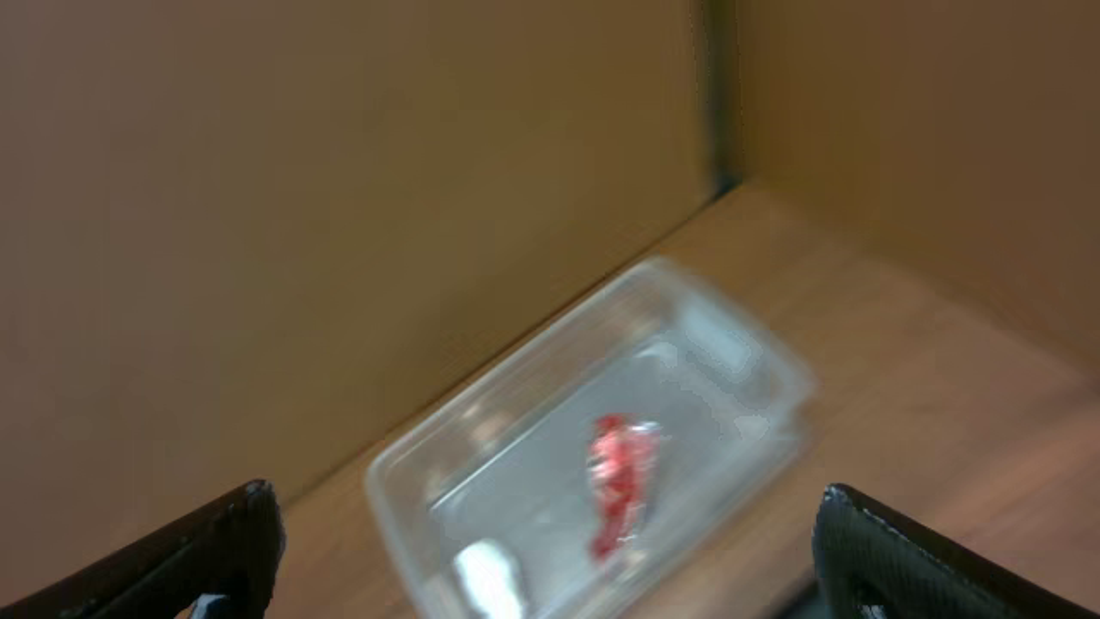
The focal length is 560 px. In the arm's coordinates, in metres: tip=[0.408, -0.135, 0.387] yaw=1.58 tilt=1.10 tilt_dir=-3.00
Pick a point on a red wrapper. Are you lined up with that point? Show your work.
Red wrapper: at (628, 439)
Spot straight below the gripper: below the picture
Offset right in the picture ≈ -0.026 m
Offset up in the picture ≈ 0.178 m
Picture right, in the arm's axes = (cos(yaw), sin(yaw)) = (cos(1.58), sin(1.58)) = (-0.009, 1.000)
Picture up, in the arm's axes = (-sin(yaw), cos(yaw)) = (-1.000, -0.009)
Move = offset right * picture right + offset up * picture up = -0.026 * (-0.009, 1.000) + 0.178 * (-1.000, -0.009) = (-0.178, -0.028) m
Goal = tip + move = (0.408, -0.135) + (-0.178, -0.028) = (0.230, -0.163) m
Distance to move = sqrt((-0.178)^2 + (-0.028)^2) = 0.180 m
Lined up (within 0.02 m)? 0.180 >= 0.02, so no
